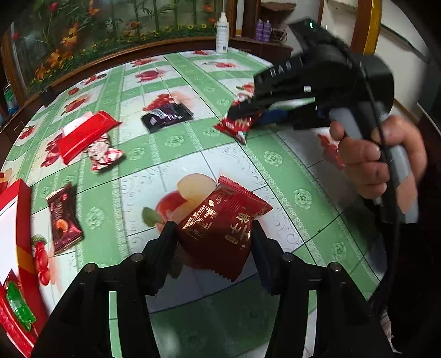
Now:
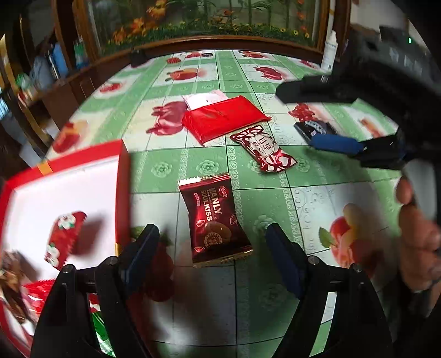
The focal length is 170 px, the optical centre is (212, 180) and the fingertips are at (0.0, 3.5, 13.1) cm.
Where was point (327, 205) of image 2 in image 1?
[156, 184]
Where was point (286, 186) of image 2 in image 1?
[116, 178]
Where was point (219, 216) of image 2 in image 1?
[62, 215]
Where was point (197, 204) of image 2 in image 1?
[52, 209]
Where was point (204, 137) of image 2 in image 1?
[66, 158]
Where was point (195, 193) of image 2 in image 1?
[52, 202]
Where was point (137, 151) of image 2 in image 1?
[34, 183]
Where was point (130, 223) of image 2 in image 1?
[30, 236]
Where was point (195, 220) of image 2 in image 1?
[52, 221]
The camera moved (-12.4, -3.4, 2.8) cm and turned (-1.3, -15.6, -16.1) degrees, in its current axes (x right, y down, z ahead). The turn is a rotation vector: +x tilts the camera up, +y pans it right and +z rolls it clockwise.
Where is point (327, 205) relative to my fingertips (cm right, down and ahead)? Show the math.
Same point in image 1: (156, 184)
Lens distortion: too large to triangulate
Estimated depth ≈ 14.1 cm
Right of the camera ≈ 11.5 cm
Down from the camera ≈ 2.5 cm
Offset = (right, down, depth) - fingertips = (11.5, 2.5, 14.1) - (0.0, 3.5, 13.1) = (11.5, -1.0, 1.0) cm
Between the fingers? no
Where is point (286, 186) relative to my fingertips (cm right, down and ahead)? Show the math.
Same point in image 1: (116, 178)
Lens distortion: too large to triangulate
Estimated depth ≈ 15.5 cm
Right of the camera ≈ 7.2 cm
Down from the camera ≈ 0.6 cm
Offset = (right, down, depth) - fingertips = (7.2, 0.6, 15.5) - (0.0, 3.5, 13.1) = (7.2, -2.9, 2.4) cm
Between the fingers? no
